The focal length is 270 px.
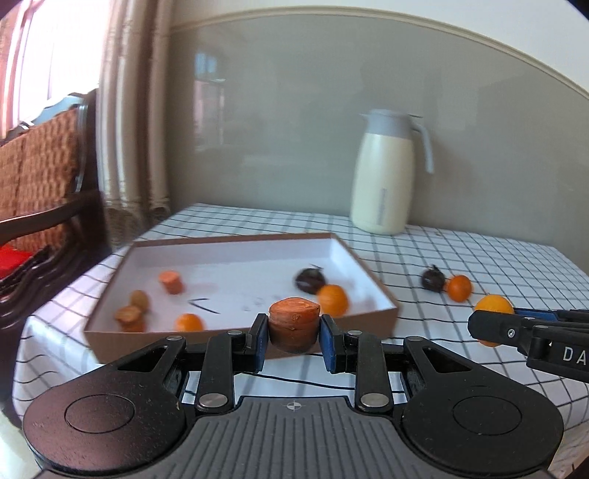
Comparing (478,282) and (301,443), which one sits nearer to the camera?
(301,443)

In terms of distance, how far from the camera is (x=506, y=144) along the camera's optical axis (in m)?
0.54

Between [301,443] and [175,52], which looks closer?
[301,443]

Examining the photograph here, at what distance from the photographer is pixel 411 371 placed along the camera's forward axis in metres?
0.08

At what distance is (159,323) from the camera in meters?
0.29

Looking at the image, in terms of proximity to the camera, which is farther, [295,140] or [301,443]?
[295,140]

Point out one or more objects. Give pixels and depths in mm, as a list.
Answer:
- dark fruit (308, 281): 359 mm
- box (383, 317): 273 mm
- orange (332, 299): 304 mm
- table (460, 258): 497 mm
- carrot chunk (293, 324): 132 mm

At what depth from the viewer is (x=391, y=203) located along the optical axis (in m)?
0.55

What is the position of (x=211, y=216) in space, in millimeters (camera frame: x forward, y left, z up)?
(644, 201, 92)

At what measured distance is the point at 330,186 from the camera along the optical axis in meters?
0.68

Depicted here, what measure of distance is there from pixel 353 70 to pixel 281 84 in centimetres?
18.3

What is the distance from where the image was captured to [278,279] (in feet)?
1.30

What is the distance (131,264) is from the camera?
358 mm

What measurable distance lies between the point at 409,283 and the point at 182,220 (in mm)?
504

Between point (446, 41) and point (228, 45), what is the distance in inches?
22.65

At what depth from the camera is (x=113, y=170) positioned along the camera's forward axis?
597 mm

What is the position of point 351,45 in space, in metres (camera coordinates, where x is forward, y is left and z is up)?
(0.525, -0.140, 0.513)

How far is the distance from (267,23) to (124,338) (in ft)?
2.47
